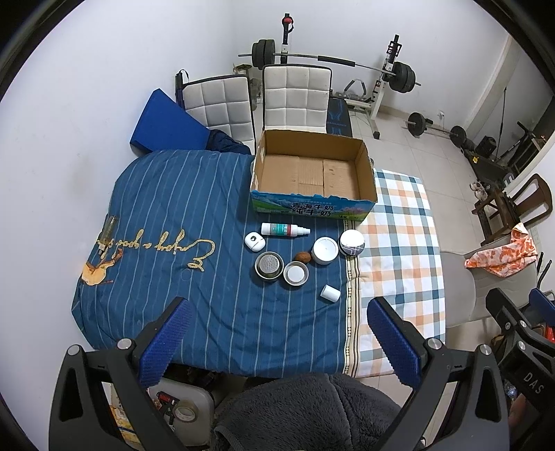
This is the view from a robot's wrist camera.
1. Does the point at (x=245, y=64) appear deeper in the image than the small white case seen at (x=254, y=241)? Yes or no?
yes
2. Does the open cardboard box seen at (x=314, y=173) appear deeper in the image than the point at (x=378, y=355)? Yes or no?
yes
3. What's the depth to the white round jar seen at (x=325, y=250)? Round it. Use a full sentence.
Seen from the camera, the white round jar seen at (x=325, y=250) lies at a depth of 54cm.
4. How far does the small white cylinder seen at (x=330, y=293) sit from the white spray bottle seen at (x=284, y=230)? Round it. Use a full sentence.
The 3D distance between the white spray bottle seen at (x=284, y=230) and the small white cylinder seen at (x=330, y=293) comes to 21cm.
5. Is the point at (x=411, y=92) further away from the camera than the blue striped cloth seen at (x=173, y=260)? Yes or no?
yes
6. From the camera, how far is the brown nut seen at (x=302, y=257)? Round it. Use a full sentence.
In camera coordinates, the brown nut seen at (x=302, y=257) has a depth of 55cm.
